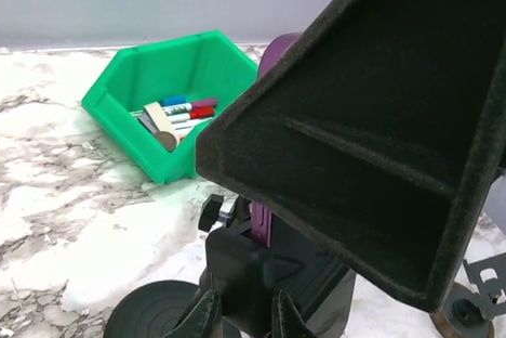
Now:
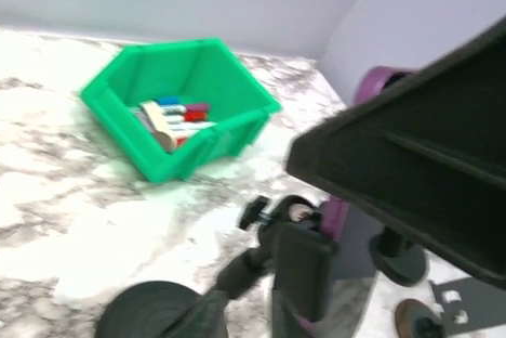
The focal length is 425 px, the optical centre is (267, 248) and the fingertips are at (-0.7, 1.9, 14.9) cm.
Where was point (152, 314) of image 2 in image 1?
[159, 315]
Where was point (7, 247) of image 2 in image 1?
[16, 259]
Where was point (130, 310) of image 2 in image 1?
[136, 312]
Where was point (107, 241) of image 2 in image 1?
[115, 244]
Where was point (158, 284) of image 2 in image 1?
[166, 284]
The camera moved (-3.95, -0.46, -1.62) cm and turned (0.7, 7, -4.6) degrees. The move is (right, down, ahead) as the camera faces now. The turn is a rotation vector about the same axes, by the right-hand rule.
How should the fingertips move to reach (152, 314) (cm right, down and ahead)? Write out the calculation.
Match in image 1: (159, 315)
Lens distortion: small
Corrected for the turn = (159, 315) rotated by (-0.7, -7, 4.6) degrees = (96, 312)
Shift in x = 96 − 152 = -56 px
Pixels from centre = 96 − 267 = -171 px
Depth = (focal length × move right − pixels from centre × move ahead) / shift = (425 × (-3.95) − (-171) × (-1.62)) / (-56) = (-1678.75 − 277.02) / (-56) = -1955.77 / (-56) = 34.9 cm
Right of the camera = (x − centre x) × depth / focal length = (152 − 267) × 34.9 / 425 = -9.4 cm
Down from the camera = (y − centre y) × depth / focal length = (314 − 248) × 34.9 / 425 = 5.4 cm
Offset = (right, down, depth) − fingertips = (-9.4, 5.4, 34.9) − (-0.7, 1.9, 14.9) = (-8.7, 3.5, 20.0) cm
Would closing now pinch that exact spot? no
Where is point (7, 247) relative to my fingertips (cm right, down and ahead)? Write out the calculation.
Match in image 1: (16, 259)
Lens distortion: small
Corrected for the turn = (16, 259) rotated by (-0.7, -7, 4.6) degrees = (-60, 241)
Shift in x = -60 − 7 = -67 px
Pixels from centre = -60 − 267 = -327 px
Depth = (focal length × move right − pixels from centre × move ahead) / shift = (425 × (-3.95) − (-327) × (-1.62)) / (-67) = (-1678.75 − 529.74) / (-67) = -2208.49 / (-67) = 33.0 cm
Right of the camera ≈ -20.5 cm
Down from the camera ≈ 0.0 cm
Offset = (right, down, depth) − fingertips = (-20.5, 0.0, 33.0) − (-0.7, 1.9, 14.9) = (-19.8, -1.9, 18.1) cm
Would closing now pinch that exact spot? no
